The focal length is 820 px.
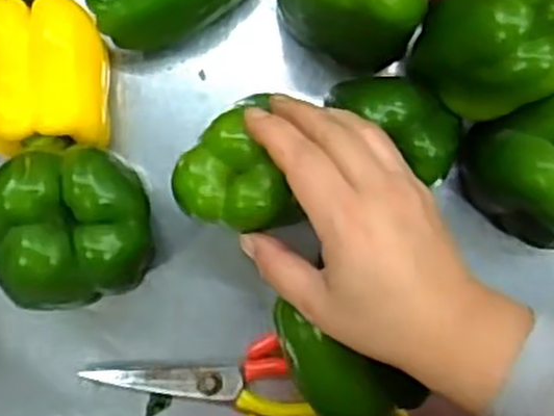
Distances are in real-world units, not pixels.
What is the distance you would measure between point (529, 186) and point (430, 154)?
0.180 feet

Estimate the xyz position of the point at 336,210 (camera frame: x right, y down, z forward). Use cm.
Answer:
(2.8, 0.1, 38.3)

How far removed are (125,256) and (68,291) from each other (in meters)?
0.032

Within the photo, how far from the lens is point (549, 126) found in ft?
1.399

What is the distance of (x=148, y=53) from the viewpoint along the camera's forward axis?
0.525 m

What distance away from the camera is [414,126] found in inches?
17.20

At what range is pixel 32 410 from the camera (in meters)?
0.512

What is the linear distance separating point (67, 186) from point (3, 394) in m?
0.157

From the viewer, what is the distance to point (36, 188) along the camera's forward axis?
0.421 meters

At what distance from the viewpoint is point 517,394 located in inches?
14.54

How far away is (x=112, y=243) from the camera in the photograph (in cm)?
43.3

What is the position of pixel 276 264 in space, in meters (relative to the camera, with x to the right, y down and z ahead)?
(0.001, 0.027, 0.414)

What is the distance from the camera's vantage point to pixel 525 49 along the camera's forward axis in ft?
1.311

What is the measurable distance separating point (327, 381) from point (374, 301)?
0.082 m

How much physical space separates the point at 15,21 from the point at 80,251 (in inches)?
5.37

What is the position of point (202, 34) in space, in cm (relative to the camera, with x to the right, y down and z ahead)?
(-4.7, -11.0, 52.2)

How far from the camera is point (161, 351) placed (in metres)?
0.516
